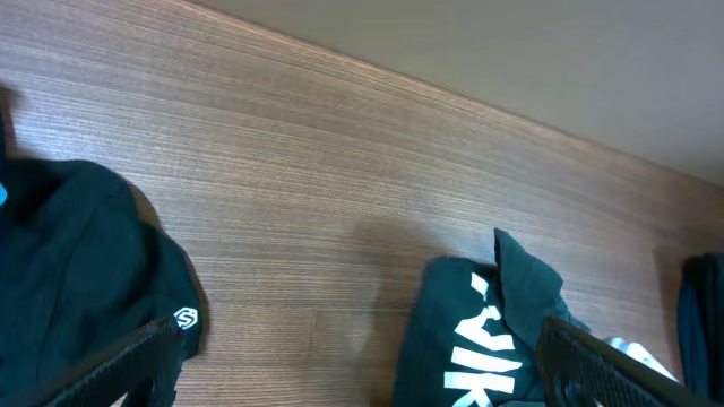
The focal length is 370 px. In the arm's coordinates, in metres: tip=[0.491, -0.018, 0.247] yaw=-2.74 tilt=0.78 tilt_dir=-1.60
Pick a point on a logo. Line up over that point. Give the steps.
Logo: pixel (187, 314)
Going straight down, the gripper lands at: (249, 305)
Gap right in the picture: about -0.049 m
Gap up in the picture: about -0.006 m
Picture right, in the arm's axes = (cos(yaw), sin(yaw)) = (cos(-2.74), sin(-2.74)) = (-0.920, -0.391)
Picture up, in the arm's axes = (-sin(yaw), cos(yaw)) = (0.391, -0.920)
Move = gap right * picture right + gap up * picture up = -0.049 * (-0.920, -0.391) + (-0.006) * (0.391, -0.920) = (0.043, 0.025) m
Goal = tip + move = (0.491, -0.018) + (0.043, 0.025) = (0.534, 0.007) m
Distance to move = sqrt(0.043^2 + 0.025^2) = 0.050 m
Lined up before moving (within 0.02 m)? 0.050 >= 0.02, so no
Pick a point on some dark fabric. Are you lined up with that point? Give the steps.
Dark fabric: pixel (96, 278)
Going straight down, the gripper lands at: (249, 305)
Gap right in the picture: about -0.110 m
Gap up in the picture: about 0.020 m
Picture right, in the arm's axes = (cos(yaw), sin(yaw)) = (cos(-2.74), sin(-2.74)) = (-0.920, -0.391)
Picture up, in the arm's axes = (-sin(yaw), cos(yaw)) = (0.391, -0.920)
Move = gap right * picture right + gap up * picture up = -0.110 * (-0.920, -0.391) + 0.020 * (0.391, -0.920) = (0.109, 0.025) m
Goal = tip + move = (0.491, -0.018) + (0.109, 0.025) = (0.600, 0.007) m
Distance to move = sqrt(0.109^2 + 0.025^2) = 0.112 m
Lined up (within 0.02 m)? 0.112 >= 0.02, so no
